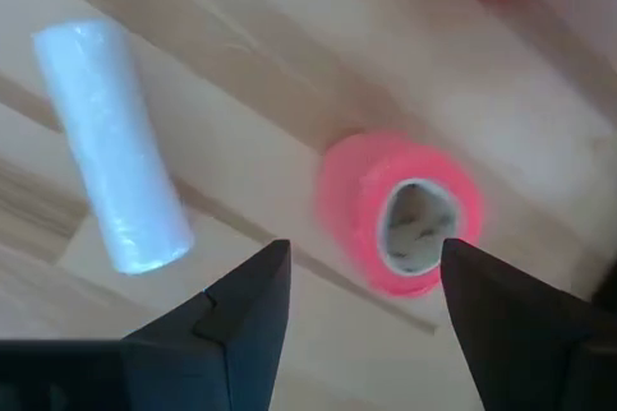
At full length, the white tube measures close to 7.9 centimetres.
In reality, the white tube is 2.4 centimetres wide.
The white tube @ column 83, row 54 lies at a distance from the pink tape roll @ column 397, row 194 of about 10.4 centimetres.
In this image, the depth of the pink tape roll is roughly 12.6 centimetres.
